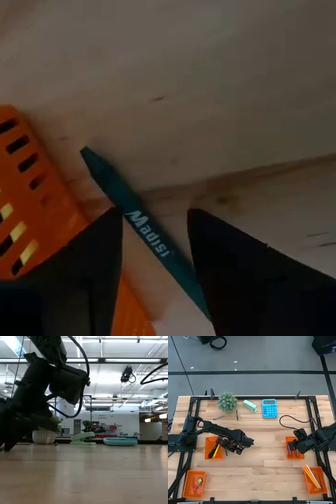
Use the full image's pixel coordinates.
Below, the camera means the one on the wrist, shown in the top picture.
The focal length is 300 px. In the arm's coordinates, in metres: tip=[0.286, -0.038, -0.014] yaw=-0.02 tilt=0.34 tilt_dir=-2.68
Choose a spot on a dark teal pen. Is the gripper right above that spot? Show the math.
Dark teal pen: pixel (113, 182)
Going straight down, the gripper lands at: (161, 223)
Error right in the picture: about -0.017 m
Error up in the picture: about 0.016 m
Picture right, in the arm's axes = (cos(yaw), sin(yaw)) = (cos(-0.02), sin(-0.02)) = (1.000, -0.020)
Picture up, in the arm's axes = (-sin(yaw), cos(yaw)) = (0.020, 1.000)
Move = error right * picture right + error up * picture up = -0.017 * (1.000, -0.020) + 0.016 * (0.020, 1.000) = (-0.017, 0.016) m
Target = tip + move = (0.286, -0.038) + (-0.017, 0.016) = (0.269, -0.022) m
Distance to move = sqrt((-0.017)^2 + 0.016^2) = 0.023 m
Lined up (within 0.02 m)? 0.023 >= 0.02, so no
